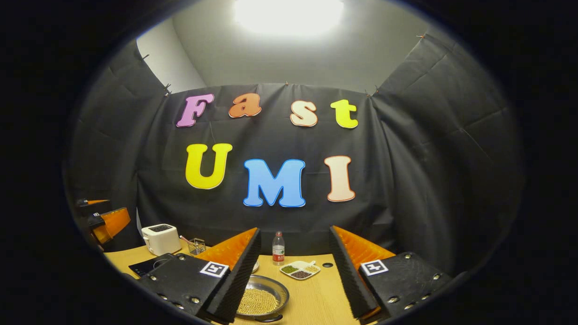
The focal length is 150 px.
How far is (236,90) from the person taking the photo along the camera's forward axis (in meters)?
1.03

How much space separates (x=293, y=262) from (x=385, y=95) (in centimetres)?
141.1

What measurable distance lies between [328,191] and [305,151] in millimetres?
298

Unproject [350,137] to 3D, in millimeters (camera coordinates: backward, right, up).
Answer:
(-930, 407, 189)

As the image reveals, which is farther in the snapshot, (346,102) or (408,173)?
(346,102)

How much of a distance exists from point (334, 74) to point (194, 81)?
2.44 m

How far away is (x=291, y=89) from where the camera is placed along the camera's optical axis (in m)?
1.06

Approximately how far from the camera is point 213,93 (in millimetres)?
1002

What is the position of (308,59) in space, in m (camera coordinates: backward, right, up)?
(-1.814, 0.282, 1.814)

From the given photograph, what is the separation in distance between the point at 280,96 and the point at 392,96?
0.84 m

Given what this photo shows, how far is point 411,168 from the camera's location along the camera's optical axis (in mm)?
615

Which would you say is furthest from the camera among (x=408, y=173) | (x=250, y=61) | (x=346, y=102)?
(x=250, y=61)

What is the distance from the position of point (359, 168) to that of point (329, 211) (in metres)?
0.35

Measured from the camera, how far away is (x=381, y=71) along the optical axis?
1.68 metres

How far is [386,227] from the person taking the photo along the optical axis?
65.6 cm

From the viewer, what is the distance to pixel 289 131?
0.94 m

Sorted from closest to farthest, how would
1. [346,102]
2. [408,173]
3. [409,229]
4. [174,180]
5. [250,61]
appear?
[409,229] → [408,173] → [174,180] → [346,102] → [250,61]

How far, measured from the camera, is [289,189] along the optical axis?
0.83 meters

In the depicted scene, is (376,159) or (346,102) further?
(346,102)

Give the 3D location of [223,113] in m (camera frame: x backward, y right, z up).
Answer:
(-0.960, -0.473, 0.403)

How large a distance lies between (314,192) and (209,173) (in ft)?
2.10

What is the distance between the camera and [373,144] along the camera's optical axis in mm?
884

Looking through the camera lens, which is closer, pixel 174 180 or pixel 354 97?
pixel 174 180
